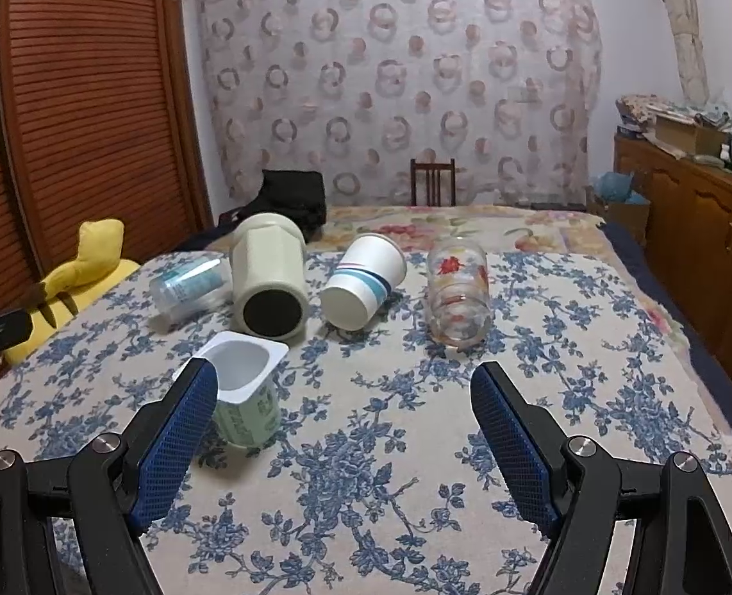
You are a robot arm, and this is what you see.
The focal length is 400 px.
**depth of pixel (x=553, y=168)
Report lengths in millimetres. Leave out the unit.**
1887

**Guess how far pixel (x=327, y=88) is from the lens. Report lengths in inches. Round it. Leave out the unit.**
75

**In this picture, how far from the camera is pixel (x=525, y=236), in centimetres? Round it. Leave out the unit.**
118

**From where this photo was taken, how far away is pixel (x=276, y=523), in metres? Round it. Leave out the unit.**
0.20

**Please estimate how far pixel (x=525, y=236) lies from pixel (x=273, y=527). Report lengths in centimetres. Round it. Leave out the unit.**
118

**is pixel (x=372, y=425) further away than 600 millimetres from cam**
no

